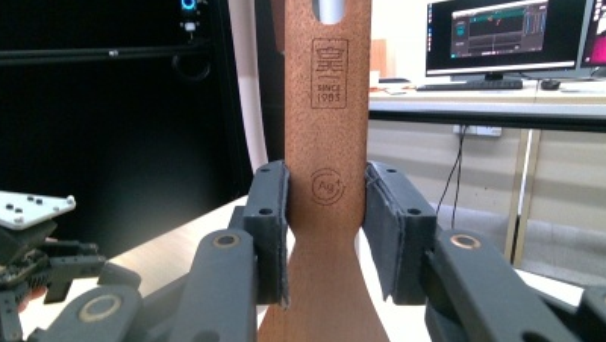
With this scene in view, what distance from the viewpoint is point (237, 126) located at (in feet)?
5.038

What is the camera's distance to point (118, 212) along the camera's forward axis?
1.293 meters

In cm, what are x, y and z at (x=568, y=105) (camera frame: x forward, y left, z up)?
(109.6, -87.6, 21.8)

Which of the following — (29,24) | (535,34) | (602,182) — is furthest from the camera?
(535,34)

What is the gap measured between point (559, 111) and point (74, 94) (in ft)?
5.301

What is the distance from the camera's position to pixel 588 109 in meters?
1.055

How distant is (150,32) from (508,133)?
4.694 ft

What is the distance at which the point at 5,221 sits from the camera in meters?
0.232

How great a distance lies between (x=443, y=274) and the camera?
65 millimetres

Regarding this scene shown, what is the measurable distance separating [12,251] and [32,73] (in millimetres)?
1039

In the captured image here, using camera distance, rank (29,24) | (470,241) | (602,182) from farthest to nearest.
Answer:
1. (602,182)
2. (29,24)
3. (470,241)

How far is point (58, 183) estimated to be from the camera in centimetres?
110.9

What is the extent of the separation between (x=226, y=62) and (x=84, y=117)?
609mm

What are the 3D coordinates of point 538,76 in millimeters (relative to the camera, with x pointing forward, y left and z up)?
(1457, -1035, 417)

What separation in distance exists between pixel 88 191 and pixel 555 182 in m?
1.712

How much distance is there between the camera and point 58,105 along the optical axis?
1.065 meters

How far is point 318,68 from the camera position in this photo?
9.1cm

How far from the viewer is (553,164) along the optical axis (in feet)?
3.919

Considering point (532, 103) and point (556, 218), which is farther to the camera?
point (556, 218)

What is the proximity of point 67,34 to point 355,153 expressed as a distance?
4.332 feet

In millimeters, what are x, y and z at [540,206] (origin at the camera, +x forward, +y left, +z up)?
(1261, -899, -135)

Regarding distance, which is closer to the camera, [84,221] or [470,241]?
[470,241]

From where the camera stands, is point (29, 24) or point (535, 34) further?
point (535, 34)
